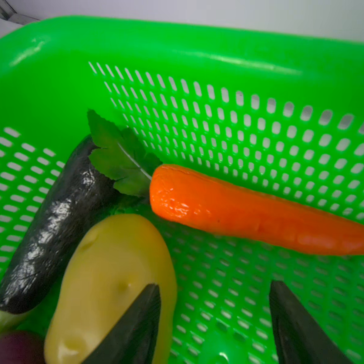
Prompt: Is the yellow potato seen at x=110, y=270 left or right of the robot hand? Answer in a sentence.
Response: With respect to the fingers, the yellow potato seen at x=110, y=270 is located on the left.

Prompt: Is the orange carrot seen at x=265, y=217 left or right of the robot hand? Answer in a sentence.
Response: With respect to the fingers, the orange carrot seen at x=265, y=217 is located on the right.

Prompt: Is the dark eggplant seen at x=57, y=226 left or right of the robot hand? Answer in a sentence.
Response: With respect to the fingers, the dark eggplant seen at x=57, y=226 is located on the left.

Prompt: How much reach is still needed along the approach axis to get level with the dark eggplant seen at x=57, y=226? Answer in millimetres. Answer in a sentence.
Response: The axial distance from the jaws to the dark eggplant seen at x=57, y=226 is 51 millimetres.

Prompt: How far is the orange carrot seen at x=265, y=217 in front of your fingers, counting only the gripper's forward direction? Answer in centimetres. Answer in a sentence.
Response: Along where the gripper points, the separation between its tips and the orange carrot seen at x=265, y=217 is 3.9 centimetres.

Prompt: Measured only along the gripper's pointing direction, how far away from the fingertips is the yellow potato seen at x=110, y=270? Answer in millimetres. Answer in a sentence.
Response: The fingertips would draw even with the yellow potato seen at x=110, y=270 after a forward move of 11 millimetres.

